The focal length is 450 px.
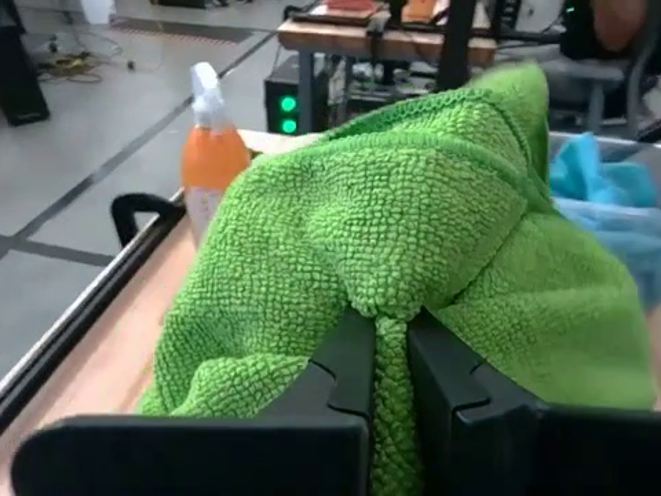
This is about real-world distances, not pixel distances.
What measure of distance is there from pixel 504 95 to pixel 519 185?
3.0 cm

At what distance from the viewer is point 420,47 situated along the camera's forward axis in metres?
1.544

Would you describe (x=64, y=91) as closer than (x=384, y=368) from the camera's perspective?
No

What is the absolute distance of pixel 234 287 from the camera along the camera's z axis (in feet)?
0.354

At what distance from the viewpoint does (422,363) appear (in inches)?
2.97

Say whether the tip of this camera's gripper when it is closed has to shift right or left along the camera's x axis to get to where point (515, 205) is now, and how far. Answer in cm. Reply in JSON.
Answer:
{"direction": "right", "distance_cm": 3.4}

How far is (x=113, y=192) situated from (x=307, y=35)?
1368 millimetres

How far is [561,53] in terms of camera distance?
1.537 m

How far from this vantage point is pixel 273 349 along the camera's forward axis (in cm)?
9.9

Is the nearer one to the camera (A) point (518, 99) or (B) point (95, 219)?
(A) point (518, 99)

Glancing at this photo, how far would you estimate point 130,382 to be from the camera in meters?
0.463

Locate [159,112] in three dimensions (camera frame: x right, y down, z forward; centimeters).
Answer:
(-119.8, -95.0, 315.1)

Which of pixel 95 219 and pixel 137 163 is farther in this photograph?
pixel 137 163

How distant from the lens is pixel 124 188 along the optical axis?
2.378 meters

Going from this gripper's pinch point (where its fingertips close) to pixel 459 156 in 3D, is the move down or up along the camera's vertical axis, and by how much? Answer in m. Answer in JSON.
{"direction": "up", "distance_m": 0.041}

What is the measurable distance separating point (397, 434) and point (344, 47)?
1.707 m

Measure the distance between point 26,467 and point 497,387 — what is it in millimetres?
58

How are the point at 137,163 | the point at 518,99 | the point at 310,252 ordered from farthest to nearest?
the point at 137,163
the point at 518,99
the point at 310,252

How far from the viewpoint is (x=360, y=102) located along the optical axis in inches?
103.51

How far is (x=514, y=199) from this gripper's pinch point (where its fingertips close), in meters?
0.046

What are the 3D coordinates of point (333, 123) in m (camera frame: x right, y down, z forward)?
(0.020, -0.670, 2.403)

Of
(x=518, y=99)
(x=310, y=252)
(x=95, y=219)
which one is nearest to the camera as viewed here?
(x=310, y=252)

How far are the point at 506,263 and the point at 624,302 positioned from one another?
38mm

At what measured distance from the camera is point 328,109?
2.234 metres

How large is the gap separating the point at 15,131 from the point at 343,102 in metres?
2.104

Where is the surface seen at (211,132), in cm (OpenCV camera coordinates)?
(-12.8, -12.4, 48.5)

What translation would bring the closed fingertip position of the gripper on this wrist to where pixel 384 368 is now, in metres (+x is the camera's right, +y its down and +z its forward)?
(-0.002, 0.004, -0.021)
